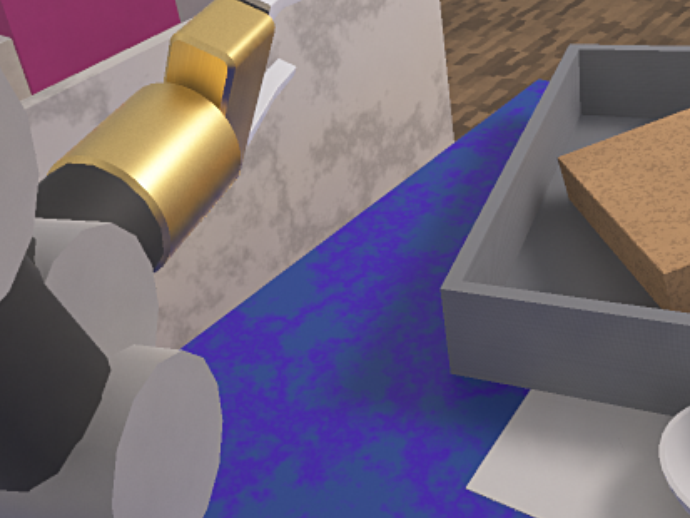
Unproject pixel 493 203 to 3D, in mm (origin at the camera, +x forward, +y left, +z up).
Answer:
(680, -110, 42)

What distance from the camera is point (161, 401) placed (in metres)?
0.355

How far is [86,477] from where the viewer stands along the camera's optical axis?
33.2 cm

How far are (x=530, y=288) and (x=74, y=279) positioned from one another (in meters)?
0.447

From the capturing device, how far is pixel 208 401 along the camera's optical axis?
1.287ft

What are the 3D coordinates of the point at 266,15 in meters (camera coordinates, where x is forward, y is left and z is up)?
(0.460, 0.041, 0.126)

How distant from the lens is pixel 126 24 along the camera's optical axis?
2582mm

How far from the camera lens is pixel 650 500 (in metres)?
0.543

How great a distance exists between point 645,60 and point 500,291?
385 mm

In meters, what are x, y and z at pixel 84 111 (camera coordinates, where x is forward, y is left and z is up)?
(0.739, 0.218, 0.123)

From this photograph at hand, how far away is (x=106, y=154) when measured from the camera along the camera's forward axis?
398 mm

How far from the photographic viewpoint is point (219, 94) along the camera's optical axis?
17.43 inches

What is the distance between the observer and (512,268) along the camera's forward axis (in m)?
0.731

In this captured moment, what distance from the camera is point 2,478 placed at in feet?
1.092
